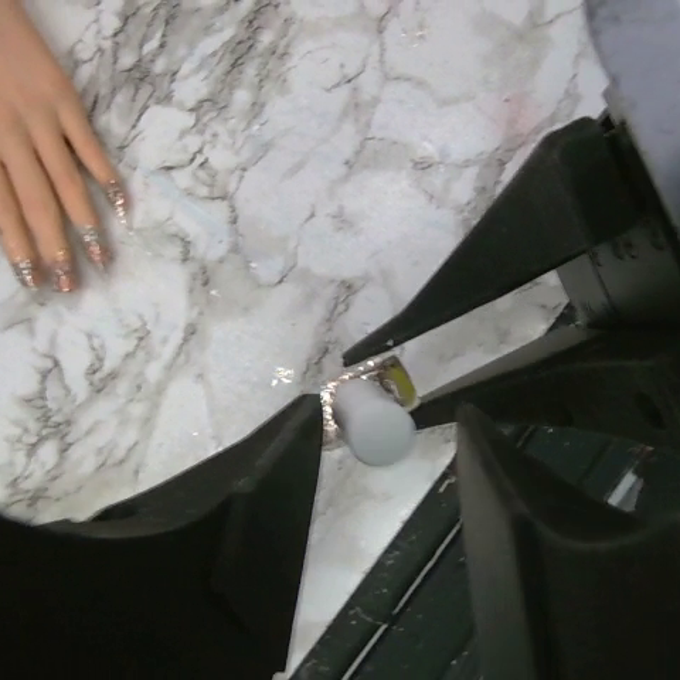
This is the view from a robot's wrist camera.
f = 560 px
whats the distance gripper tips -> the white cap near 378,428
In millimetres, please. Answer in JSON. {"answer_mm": 4}
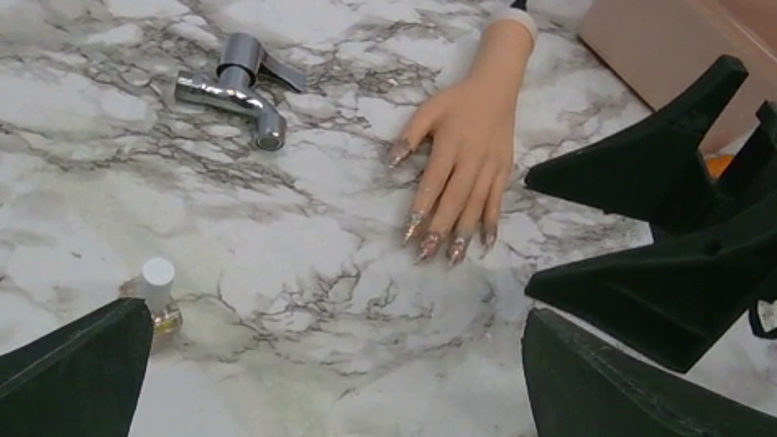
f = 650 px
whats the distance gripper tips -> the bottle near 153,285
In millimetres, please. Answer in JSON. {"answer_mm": 181}
